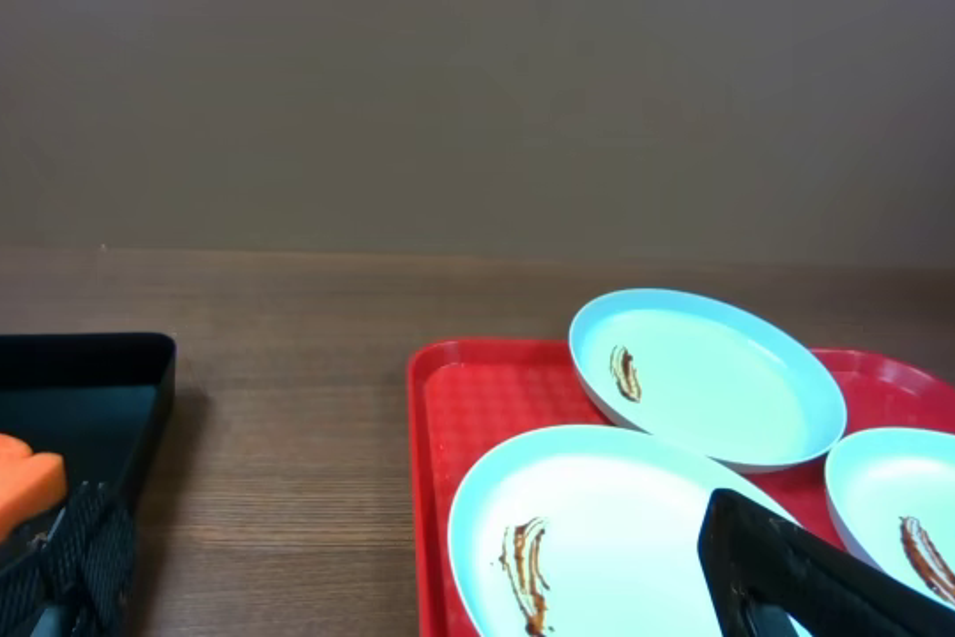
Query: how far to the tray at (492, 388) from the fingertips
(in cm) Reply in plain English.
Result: Around 30.8 cm to the tray at (492, 388).
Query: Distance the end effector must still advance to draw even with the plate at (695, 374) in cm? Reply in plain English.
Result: About 28.7 cm along the axis.
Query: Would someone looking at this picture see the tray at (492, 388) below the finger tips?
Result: No.
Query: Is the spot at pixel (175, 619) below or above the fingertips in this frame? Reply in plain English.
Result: The spot at pixel (175, 619) appears below the fingertips in the frame.
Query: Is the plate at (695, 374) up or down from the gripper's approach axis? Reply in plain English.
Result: It's down.
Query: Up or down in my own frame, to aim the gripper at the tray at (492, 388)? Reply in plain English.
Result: Move the gripper down.
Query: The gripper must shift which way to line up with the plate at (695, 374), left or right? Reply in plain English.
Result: Pretty sure it's right.
